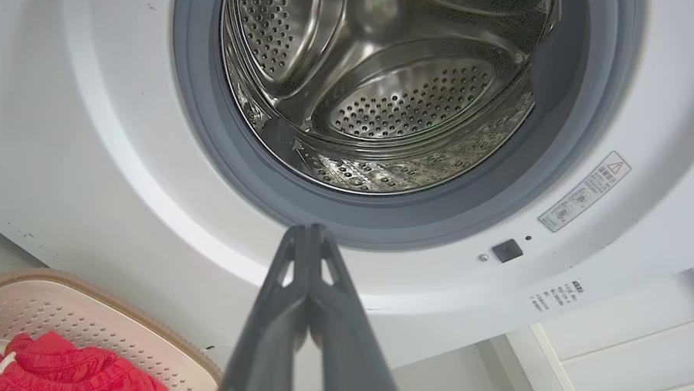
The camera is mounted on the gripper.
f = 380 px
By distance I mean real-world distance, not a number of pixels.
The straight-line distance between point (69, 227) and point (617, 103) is 21.2 inches.
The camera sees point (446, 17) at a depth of 25.6 inches.
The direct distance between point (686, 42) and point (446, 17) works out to 17.0 inches.
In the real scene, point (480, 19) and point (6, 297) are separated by 28.9 inches, point to point.
